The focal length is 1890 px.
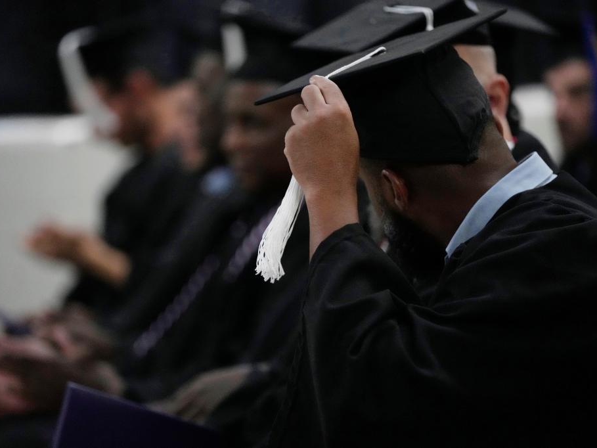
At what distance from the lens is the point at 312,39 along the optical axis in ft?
11.9

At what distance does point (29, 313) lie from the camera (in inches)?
303

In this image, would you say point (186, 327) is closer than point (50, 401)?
No

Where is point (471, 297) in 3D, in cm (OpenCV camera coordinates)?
(23, 10, 255)

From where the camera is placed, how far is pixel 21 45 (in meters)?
14.0

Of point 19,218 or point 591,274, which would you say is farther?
point 19,218

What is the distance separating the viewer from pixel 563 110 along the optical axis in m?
7.11

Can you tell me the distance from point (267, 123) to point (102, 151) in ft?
24.2

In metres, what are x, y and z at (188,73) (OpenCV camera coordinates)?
(-0.60, -0.82, 10.31)

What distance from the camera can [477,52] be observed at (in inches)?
165

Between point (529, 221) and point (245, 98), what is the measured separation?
3388 millimetres

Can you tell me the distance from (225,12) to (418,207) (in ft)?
12.9

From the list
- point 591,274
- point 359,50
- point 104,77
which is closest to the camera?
point 591,274

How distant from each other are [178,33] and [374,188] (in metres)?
8.12

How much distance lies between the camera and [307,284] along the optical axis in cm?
274

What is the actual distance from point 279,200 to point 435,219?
10.0ft

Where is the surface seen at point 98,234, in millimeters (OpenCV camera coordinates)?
(-1145, 62, 10851)

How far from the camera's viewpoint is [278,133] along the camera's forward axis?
5.72 meters

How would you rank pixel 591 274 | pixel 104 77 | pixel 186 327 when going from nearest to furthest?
pixel 591 274
pixel 186 327
pixel 104 77

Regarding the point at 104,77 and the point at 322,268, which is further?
the point at 104,77

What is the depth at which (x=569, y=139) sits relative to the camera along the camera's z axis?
698cm

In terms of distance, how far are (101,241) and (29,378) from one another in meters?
4.56

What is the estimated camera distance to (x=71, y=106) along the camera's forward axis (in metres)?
13.9
